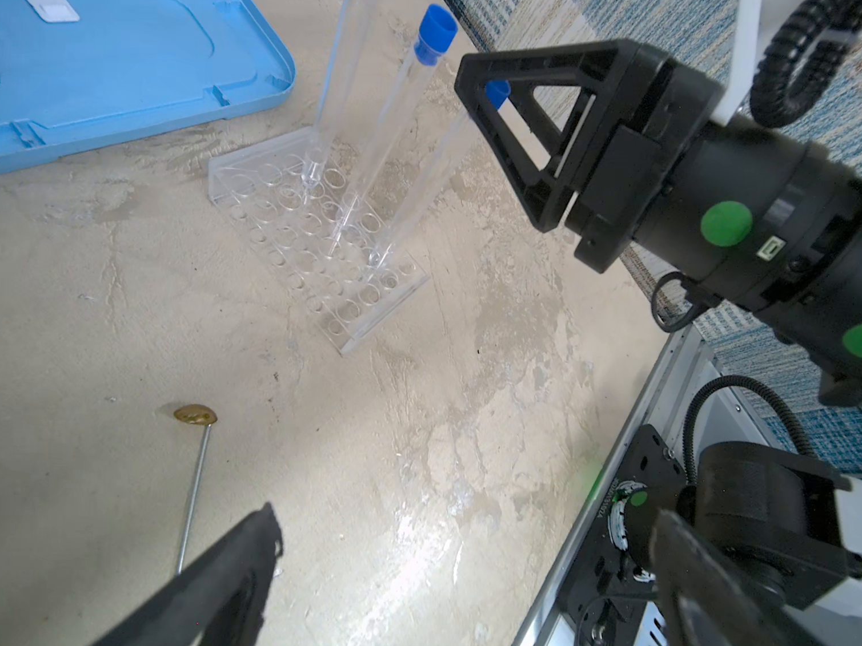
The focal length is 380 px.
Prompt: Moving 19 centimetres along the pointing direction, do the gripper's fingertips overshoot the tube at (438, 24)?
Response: yes

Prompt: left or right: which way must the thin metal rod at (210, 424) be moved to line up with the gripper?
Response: right

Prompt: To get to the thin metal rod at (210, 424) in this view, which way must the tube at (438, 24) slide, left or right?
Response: left

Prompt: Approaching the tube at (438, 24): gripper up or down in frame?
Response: up

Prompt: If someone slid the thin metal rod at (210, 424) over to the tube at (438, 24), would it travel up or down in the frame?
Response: up

